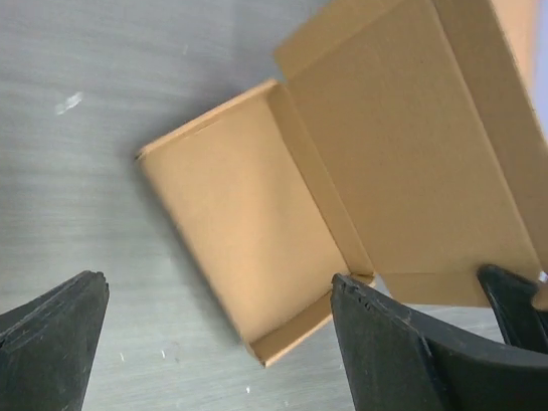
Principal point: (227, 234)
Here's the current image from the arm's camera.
Q1. In millimetres, how far is the lid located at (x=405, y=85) from the fingertips along x, y and z, given camera axes x right, y down, z forward? Positive values mean it lies in that axis's positive direction from the fingertips.
A1. (116, -112, 99)

